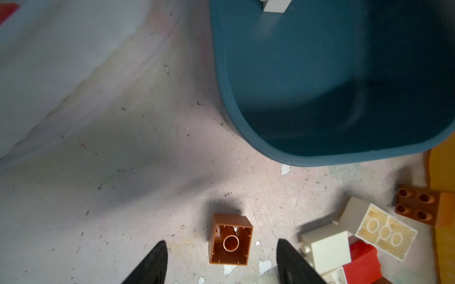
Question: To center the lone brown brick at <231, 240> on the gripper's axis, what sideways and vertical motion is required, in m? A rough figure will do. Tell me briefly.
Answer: Move the gripper 0.01 metres right and 0.03 metres down.

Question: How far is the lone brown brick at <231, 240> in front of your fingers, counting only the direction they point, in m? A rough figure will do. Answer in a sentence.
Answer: Measured along the approach axis, the fingertips are short of the lone brown brick at <231, 240> by 0.03 metres.

